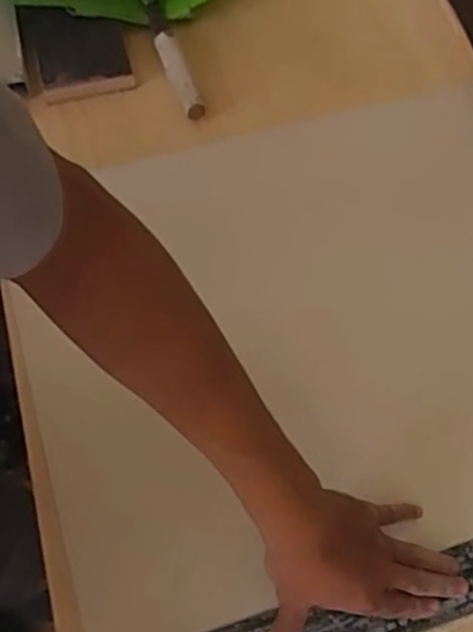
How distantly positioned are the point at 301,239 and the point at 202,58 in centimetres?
25.5

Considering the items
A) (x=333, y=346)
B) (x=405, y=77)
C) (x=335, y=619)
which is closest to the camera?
(x=335, y=619)

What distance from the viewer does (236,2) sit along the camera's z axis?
78.5 cm

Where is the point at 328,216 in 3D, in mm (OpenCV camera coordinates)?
(92, -96, 656)

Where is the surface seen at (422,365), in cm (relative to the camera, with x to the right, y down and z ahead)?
(17.7, 4.7, 61.5)

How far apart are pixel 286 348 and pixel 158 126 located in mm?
276

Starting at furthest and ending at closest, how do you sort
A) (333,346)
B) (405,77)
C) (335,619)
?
(405,77)
(333,346)
(335,619)

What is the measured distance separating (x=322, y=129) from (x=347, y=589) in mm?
458

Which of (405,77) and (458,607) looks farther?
(405,77)

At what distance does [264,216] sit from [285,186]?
0.04 metres

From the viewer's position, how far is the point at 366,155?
67.9cm

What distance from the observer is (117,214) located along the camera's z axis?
38.3 centimetres

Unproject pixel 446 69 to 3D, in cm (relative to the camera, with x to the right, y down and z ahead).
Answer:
(22.4, -25.8, 71.2)

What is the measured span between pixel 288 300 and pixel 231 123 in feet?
0.69

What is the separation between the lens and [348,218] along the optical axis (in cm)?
65.4

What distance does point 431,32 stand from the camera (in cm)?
72.5

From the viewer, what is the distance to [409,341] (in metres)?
0.62

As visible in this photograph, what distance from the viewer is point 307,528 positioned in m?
0.41

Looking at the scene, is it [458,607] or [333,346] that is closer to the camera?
[458,607]

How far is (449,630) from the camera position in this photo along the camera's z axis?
1.575 feet

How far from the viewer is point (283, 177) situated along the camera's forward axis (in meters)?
0.67

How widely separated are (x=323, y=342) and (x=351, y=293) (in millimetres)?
54

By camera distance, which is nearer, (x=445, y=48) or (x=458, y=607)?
(x=458, y=607)
